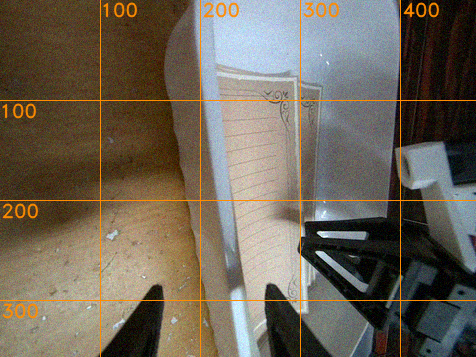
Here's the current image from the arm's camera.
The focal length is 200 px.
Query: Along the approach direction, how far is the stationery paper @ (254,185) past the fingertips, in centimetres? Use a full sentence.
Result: Counting only the direction the gripper points, the stationery paper @ (254,185) is ahead of the jaw tips by 11.0 centimetres.
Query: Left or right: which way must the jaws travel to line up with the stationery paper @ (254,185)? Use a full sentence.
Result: The stationery paper @ (254,185) lies to the gripper's right.
